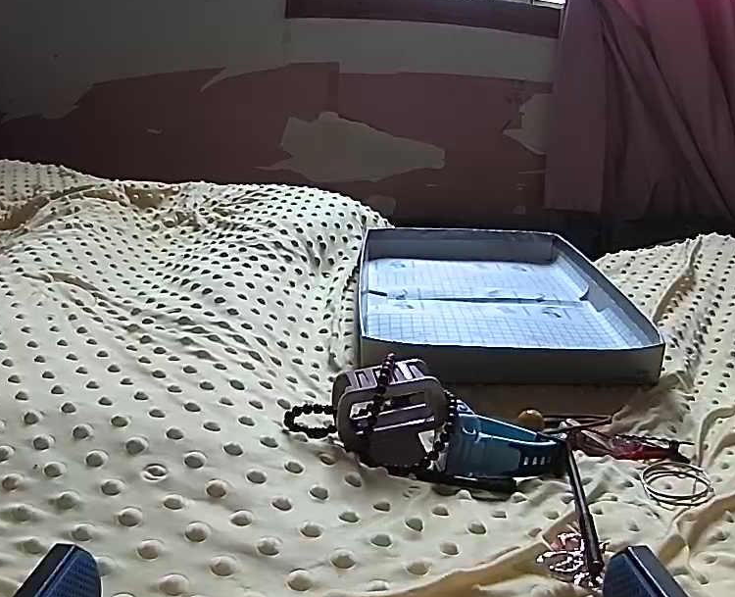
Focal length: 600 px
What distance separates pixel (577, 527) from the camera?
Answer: approximately 26.8 cm
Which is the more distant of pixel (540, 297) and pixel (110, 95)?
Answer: pixel (110, 95)
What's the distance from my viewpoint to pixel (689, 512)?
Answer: approximately 27.1 cm
